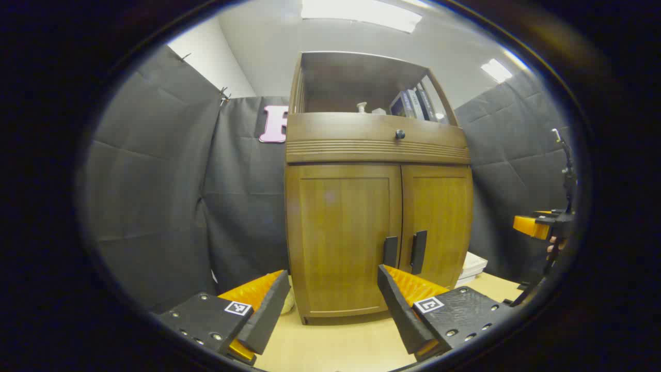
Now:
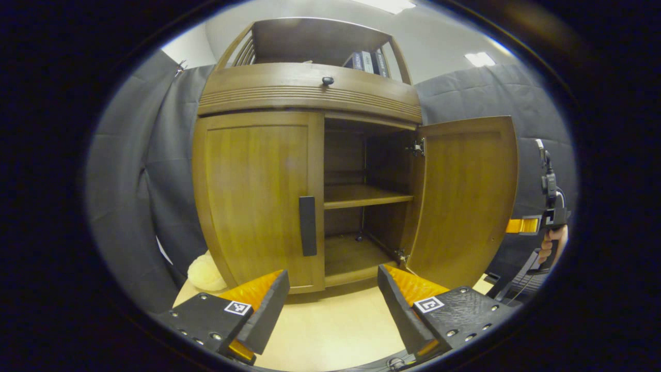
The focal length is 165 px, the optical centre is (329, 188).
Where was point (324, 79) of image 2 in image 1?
[397, 133]
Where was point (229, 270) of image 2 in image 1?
[307, 299]
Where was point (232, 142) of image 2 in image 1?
[326, 191]
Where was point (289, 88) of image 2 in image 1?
[370, 143]
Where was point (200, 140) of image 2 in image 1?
[292, 187]
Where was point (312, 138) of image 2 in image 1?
[393, 188]
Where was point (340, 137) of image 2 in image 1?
hidden
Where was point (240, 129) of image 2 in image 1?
[333, 181]
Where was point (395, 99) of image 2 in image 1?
[450, 145]
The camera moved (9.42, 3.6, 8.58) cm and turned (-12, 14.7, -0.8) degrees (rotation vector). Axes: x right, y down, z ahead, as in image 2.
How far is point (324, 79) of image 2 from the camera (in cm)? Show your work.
Match in image 1: (397, 133)
Lens distortion: too large to triangulate
Depth ≈ 29.9 cm
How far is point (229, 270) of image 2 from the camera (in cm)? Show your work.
Match in image 1: (307, 299)
Lens distortion: too large to triangulate
Depth ≈ 33.3 cm
